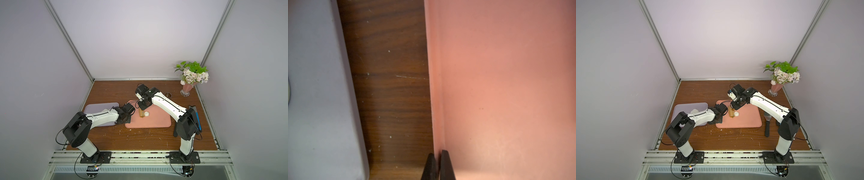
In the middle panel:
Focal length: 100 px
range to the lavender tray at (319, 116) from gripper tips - 12.4 cm
